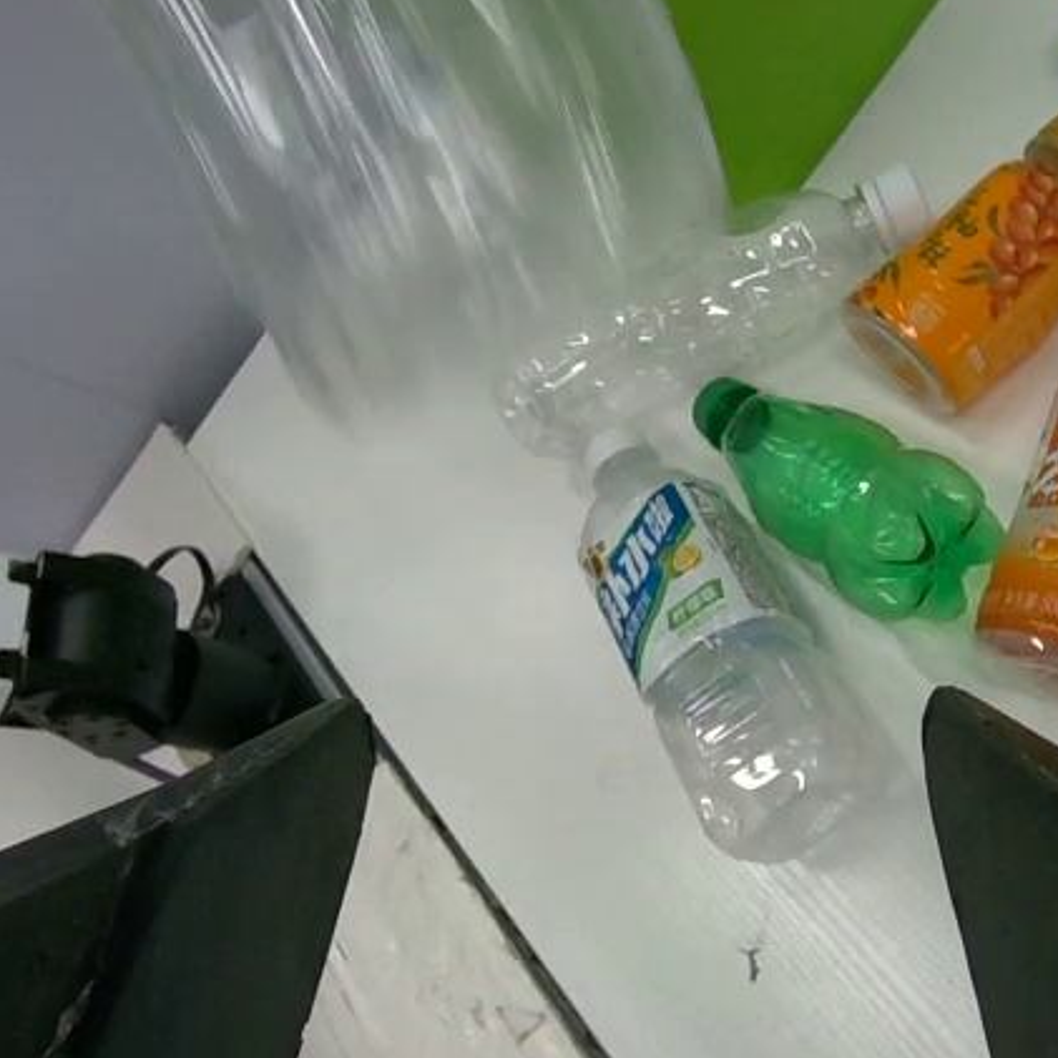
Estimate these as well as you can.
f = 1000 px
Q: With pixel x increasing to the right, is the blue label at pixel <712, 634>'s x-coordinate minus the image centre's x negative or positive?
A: positive
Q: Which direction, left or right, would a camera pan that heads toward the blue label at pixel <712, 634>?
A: right
